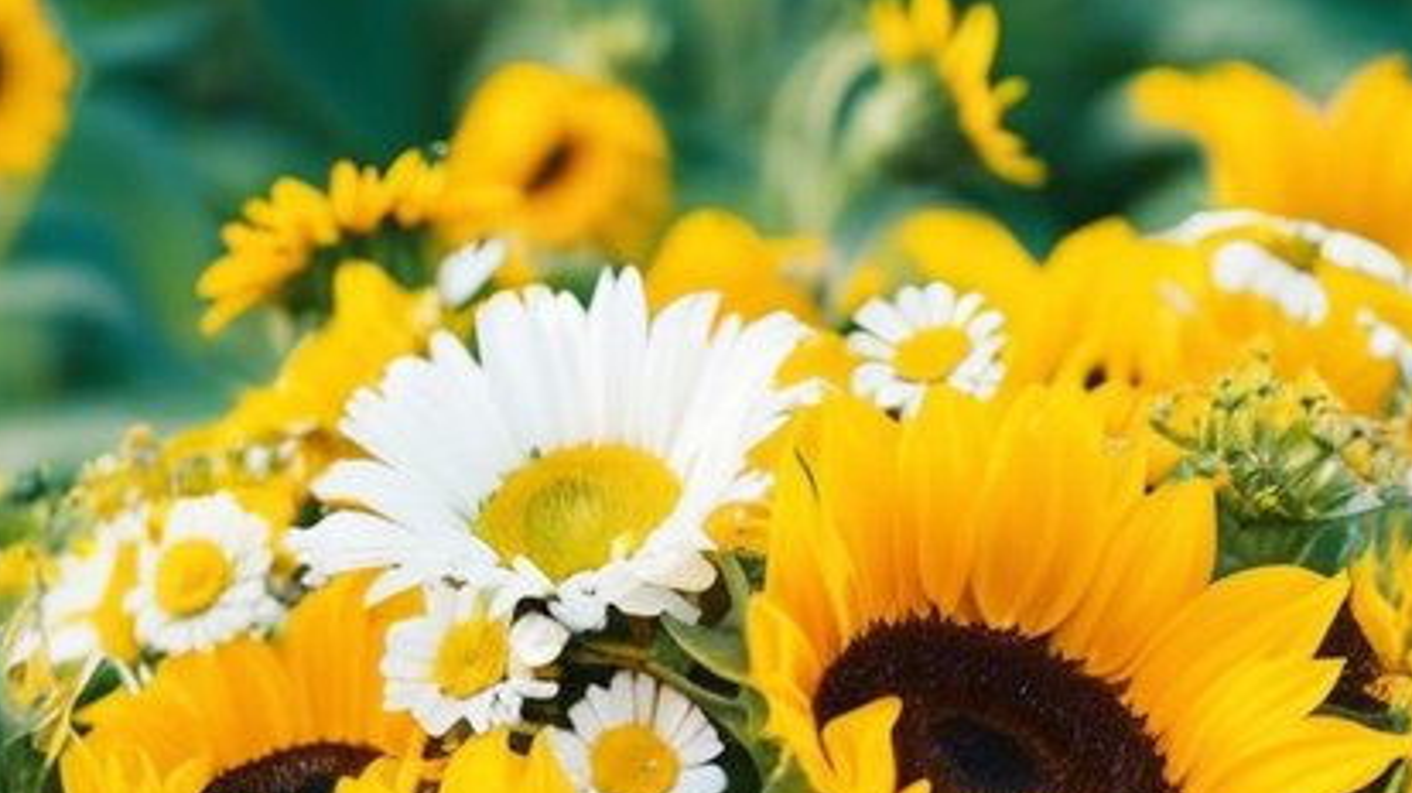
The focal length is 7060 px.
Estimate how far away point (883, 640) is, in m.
1.091
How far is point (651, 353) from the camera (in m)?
1.125
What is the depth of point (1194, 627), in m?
1.093
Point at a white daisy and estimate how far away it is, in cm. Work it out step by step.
Location: (562, 452)
Edge pixels: (302, 531), (784, 391)
Size in pixels = sqrt((784 - 302)**2 + (531 - 391)**2) = 502 px
Real size ~ 7.9 cm
Depth = focal length * real size / size in pixels = 7060 * 7.9 / 502 = 111.1 cm
